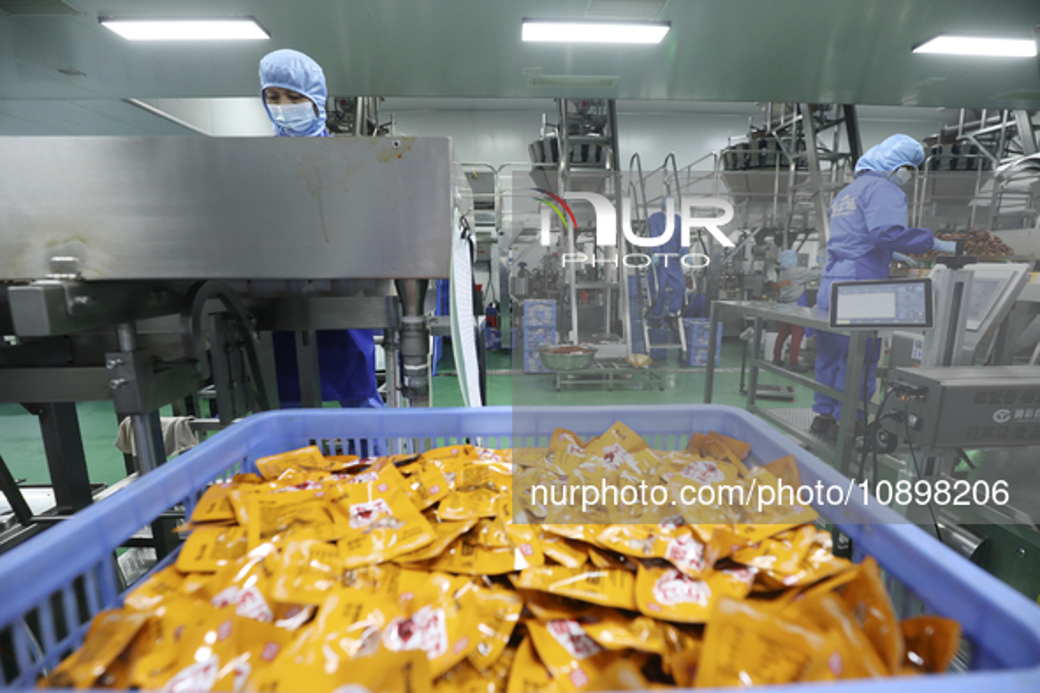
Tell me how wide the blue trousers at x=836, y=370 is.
0.34 m
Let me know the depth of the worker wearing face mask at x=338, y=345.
1.80 m
